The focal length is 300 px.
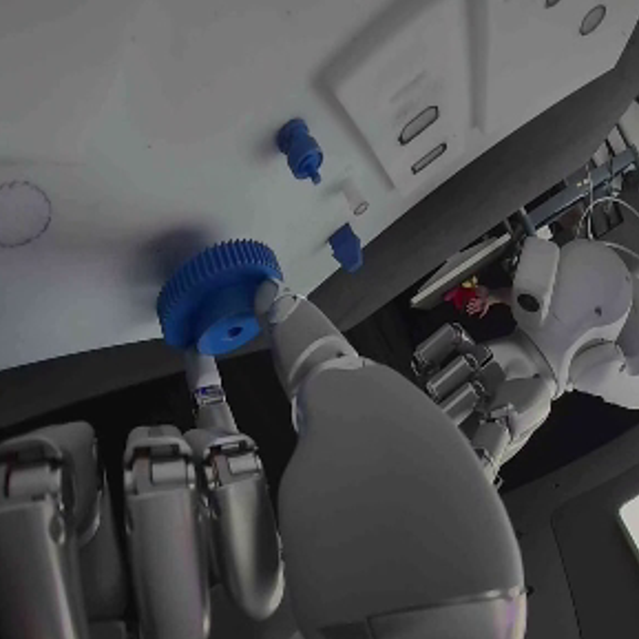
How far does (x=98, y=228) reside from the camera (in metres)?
0.090

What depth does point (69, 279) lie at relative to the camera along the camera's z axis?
96mm

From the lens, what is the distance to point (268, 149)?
4.59 inches

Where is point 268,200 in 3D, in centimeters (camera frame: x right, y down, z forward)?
(-2.4, -4.8, 14.5)

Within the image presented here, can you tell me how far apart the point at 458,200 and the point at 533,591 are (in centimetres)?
217.5

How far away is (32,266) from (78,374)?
10.6 centimetres

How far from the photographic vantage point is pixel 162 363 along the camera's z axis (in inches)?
9.42

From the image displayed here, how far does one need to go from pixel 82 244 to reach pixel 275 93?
0.082m

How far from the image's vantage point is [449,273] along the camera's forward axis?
1.659 m

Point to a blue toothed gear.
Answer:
[222, 295]

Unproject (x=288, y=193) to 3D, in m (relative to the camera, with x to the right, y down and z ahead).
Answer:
(-0.015, -0.052, 0.150)

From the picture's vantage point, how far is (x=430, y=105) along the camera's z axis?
0.131 meters

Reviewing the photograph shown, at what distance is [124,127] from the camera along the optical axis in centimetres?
6.9

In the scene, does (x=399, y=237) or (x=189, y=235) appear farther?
(x=399, y=237)

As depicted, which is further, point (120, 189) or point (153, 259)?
point (153, 259)

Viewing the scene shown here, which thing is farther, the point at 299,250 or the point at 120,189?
the point at 299,250

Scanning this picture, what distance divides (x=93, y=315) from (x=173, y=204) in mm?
66

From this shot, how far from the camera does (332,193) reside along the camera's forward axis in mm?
173
